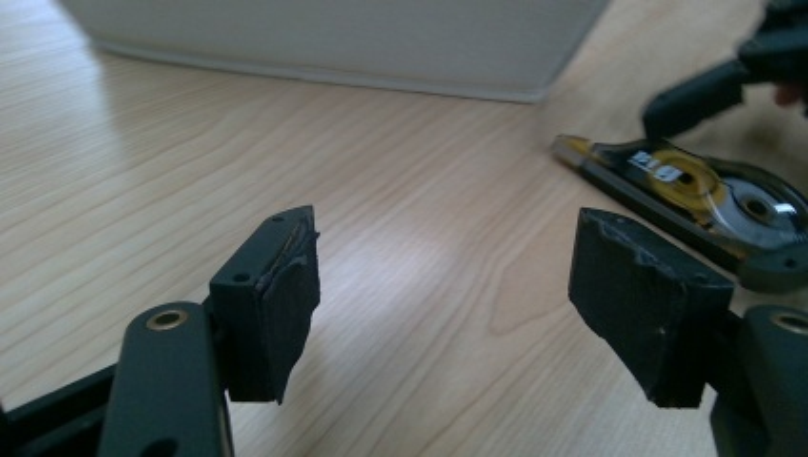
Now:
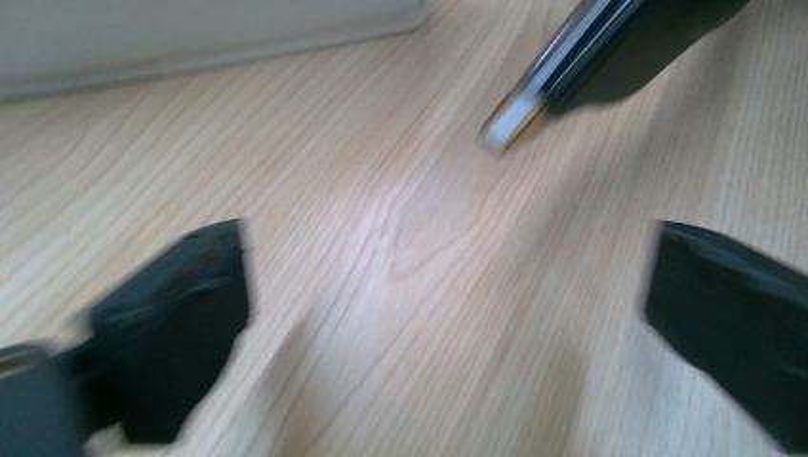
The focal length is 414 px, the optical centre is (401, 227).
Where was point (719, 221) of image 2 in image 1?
hidden
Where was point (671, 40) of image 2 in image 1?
moved
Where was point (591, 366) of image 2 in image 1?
out of view
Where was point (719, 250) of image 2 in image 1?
on the gripper
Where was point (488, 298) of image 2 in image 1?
[573, 373]
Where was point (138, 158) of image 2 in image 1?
[270, 151]
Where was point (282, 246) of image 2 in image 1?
[395, 273]
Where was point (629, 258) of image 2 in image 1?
hidden
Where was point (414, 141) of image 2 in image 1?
[522, 208]
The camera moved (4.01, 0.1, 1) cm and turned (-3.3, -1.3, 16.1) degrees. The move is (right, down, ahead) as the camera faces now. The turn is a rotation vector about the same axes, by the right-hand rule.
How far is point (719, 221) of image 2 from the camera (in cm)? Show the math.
Match in image 1: hidden, so can't triangulate
Estimated depth ≈ 12.8 cm
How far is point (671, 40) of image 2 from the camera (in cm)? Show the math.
Match in image 1: it moved, so can't triangulate
Estimated depth ≈ 8.8 cm
